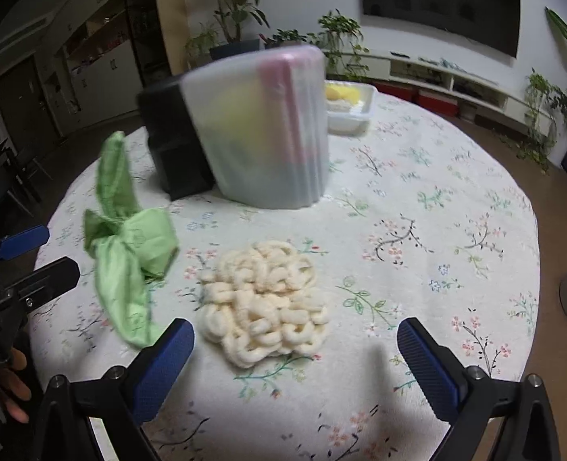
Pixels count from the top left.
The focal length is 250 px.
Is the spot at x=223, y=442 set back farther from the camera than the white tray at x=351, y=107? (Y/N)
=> N
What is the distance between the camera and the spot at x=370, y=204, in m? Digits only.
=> 0.205
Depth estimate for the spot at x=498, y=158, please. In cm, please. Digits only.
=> 110.8
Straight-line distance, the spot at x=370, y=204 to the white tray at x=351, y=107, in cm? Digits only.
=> 21.5
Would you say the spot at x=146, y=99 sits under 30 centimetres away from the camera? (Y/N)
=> Y
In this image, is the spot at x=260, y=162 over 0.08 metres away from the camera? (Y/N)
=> Y
